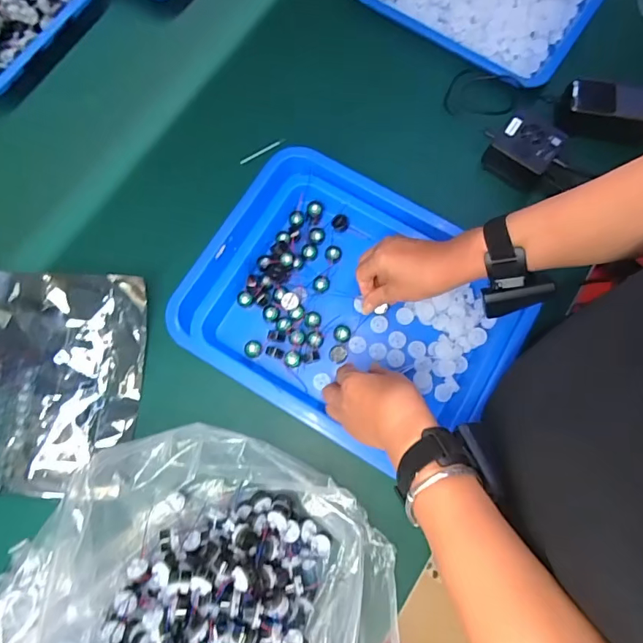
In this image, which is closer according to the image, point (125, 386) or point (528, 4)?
point (125, 386)

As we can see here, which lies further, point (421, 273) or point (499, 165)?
point (499, 165)

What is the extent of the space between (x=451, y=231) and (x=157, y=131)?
504 millimetres

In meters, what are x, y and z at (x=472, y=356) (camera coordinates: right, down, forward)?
(0.182, 0.042, 0.547)

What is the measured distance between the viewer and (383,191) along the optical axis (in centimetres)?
58.1

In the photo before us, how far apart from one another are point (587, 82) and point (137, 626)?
81.9 centimetres

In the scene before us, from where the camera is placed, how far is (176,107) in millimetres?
732

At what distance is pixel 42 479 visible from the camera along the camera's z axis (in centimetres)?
50.3

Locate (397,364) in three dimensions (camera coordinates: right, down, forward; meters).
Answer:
(0.092, 0.052, 0.544)

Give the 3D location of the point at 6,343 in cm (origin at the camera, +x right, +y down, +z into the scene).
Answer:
(-37.1, 2.6, 53.5)

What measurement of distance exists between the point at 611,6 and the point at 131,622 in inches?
38.96

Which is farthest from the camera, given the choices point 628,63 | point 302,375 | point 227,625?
point 628,63

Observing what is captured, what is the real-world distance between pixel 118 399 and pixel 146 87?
0.48 metres

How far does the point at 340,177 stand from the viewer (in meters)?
0.59

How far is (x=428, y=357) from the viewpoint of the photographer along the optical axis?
0.54 metres

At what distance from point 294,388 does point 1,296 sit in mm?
367

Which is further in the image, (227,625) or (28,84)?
(28,84)

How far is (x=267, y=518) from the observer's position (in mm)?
475

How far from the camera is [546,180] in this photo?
24.22 inches

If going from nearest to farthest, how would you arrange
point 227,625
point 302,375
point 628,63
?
point 227,625, point 302,375, point 628,63

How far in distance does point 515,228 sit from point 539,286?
68mm

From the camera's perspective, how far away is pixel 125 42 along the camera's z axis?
0.65 metres

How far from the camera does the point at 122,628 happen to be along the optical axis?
1.423 feet
